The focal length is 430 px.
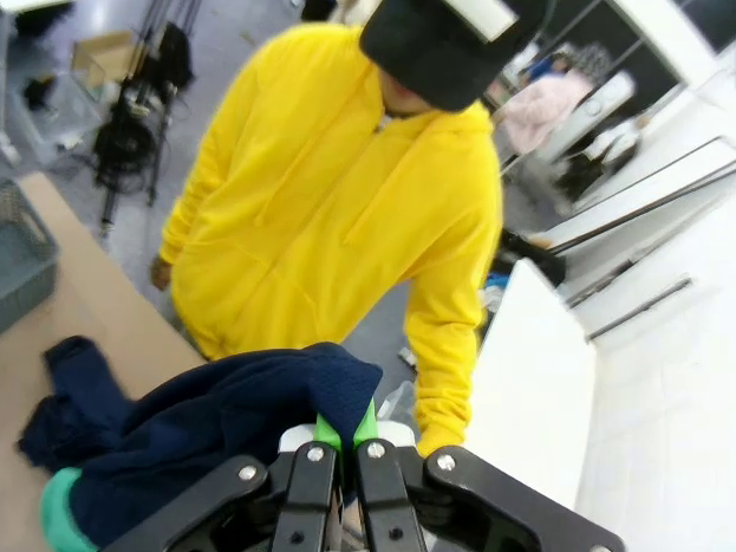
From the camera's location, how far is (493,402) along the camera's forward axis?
3.890 feet

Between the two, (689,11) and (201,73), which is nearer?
(201,73)

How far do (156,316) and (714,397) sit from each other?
2.118 meters

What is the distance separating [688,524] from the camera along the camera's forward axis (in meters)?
1.065

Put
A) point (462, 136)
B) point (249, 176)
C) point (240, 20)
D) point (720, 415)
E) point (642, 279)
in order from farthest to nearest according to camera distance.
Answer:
1. point (240, 20)
2. point (642, 279)
3. point (720, 415)
4. point (249, 176)
5. point (462, 136)

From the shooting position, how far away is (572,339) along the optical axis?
1.659 metres

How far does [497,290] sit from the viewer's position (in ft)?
7.169

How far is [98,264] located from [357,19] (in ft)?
5.666

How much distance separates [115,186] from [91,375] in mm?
1297

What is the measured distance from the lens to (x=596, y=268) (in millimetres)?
3118

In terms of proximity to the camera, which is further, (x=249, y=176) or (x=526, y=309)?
(x=526, y=309)

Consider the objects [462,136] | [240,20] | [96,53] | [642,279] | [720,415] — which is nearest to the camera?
[462,136]

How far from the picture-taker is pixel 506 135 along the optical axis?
2.572 metres

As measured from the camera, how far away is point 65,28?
215.7 centimetres

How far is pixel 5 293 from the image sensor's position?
500 mm

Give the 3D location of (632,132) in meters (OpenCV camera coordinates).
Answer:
(3.615, -1.993, 4.901)

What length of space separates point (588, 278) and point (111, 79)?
3.546 metres

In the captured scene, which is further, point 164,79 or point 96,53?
point 96,53

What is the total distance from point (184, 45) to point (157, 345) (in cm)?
211.4

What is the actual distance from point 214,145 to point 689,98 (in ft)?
20.501

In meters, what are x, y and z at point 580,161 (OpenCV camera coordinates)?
(3.173, -1.738, 5.761)

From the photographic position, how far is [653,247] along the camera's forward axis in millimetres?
2354

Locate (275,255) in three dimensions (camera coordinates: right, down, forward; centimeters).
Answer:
(-16.2, -3.6, 74.5)
